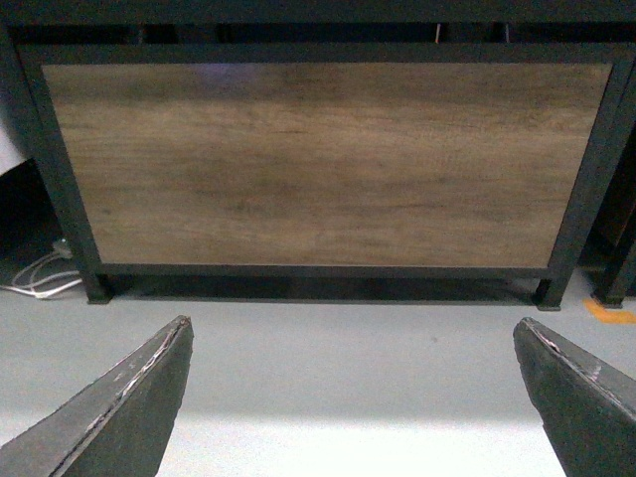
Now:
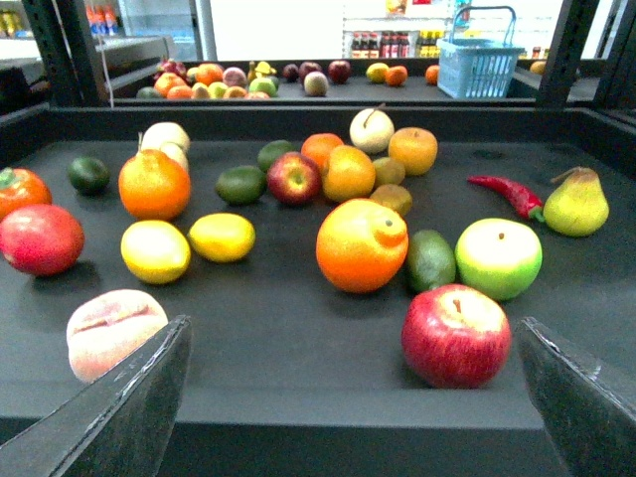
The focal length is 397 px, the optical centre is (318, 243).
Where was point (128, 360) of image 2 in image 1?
on the gripper
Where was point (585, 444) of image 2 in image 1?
on the gripper
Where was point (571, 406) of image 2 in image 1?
on the gripper
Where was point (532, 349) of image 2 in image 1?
on the gripper
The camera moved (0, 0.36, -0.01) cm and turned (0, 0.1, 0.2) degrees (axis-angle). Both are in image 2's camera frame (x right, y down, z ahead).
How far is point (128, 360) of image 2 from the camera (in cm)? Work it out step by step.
Same point in image 1: it moves with the camera, so can't triangulate
Depth by eye ≈ 7.9 cm
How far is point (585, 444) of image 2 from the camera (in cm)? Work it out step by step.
Same point in image 1: it moves with the camera, so can't triangulate
Depth by eye ≈ 7.7 cm
